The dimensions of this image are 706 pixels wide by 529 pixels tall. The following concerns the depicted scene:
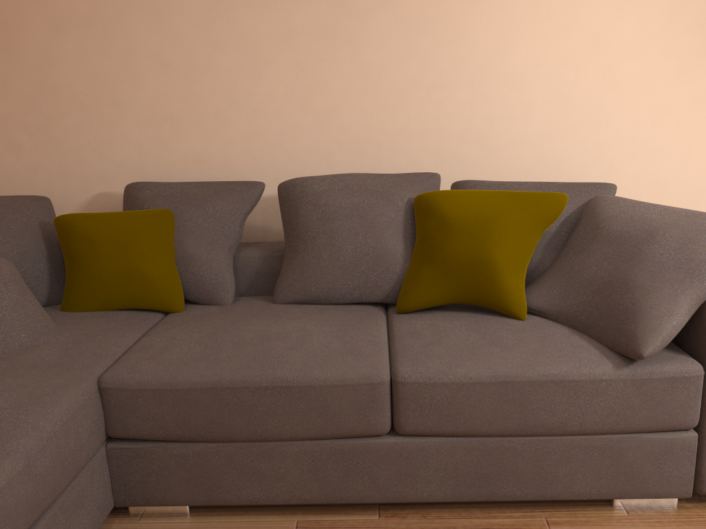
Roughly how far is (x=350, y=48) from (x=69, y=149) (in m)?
1.61

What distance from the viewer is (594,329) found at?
2167 mm

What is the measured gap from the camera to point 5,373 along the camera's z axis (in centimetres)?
205

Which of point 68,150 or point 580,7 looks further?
point 68,150

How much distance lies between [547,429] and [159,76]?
2561mm

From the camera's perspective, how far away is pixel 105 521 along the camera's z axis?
2.19 metres

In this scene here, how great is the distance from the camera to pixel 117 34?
3.18m

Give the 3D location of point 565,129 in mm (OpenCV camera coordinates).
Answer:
(1116, -709, 3218)

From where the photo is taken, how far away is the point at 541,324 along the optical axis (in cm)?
231

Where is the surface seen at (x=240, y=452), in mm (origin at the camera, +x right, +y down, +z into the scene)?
(-386, 647, 2105)

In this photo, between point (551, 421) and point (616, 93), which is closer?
point (551, 421)

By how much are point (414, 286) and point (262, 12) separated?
166 centimetres

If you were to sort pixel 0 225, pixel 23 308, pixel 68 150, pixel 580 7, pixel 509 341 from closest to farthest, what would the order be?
pixel 509 341
pixel 23 308
pixel 0 225
pixel 580 7
pixel 68 150

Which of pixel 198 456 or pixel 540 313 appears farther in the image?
pixel 540 313

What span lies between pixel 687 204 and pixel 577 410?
184 cm

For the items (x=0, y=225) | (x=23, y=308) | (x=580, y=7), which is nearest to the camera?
(x=23, y=308)

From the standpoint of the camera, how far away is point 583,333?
222 cm

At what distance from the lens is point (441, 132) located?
128 inches

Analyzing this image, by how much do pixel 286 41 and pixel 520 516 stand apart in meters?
2.46

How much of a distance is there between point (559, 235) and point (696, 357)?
742 millimetres

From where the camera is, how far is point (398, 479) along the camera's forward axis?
2108mm

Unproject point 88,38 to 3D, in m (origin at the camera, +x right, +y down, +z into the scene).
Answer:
(-1.38, -1.18, 3.19)

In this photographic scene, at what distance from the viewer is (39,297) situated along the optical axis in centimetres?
282
